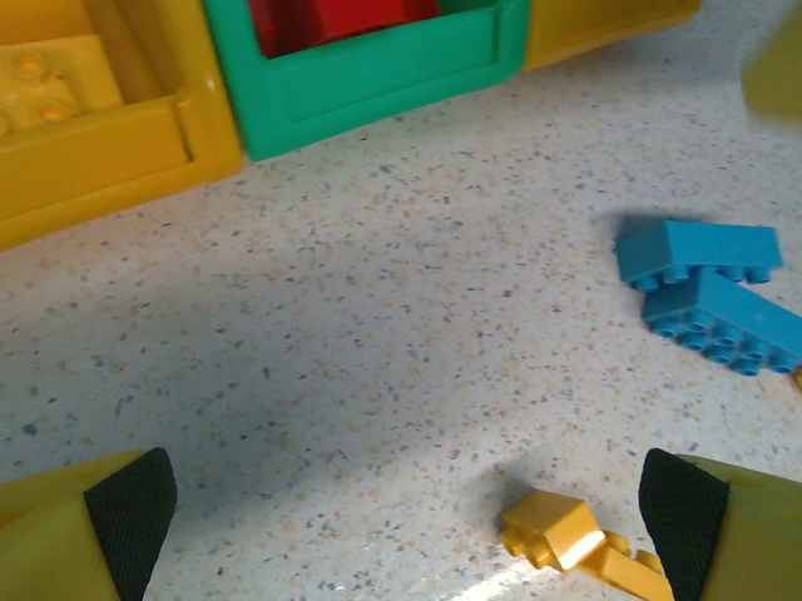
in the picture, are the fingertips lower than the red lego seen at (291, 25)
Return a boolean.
True.
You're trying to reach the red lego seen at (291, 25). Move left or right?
Left.
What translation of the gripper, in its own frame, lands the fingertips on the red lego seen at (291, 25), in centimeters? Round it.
4cm to the left; 8cm up; 11cm forward.
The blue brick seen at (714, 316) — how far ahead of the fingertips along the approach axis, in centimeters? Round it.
About 11cm.
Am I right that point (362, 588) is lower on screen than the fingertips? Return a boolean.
True.
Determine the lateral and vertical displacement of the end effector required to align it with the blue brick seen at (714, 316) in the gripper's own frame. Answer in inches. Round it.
5in to the right; 1in down.
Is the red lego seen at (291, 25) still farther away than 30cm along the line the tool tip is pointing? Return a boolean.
False
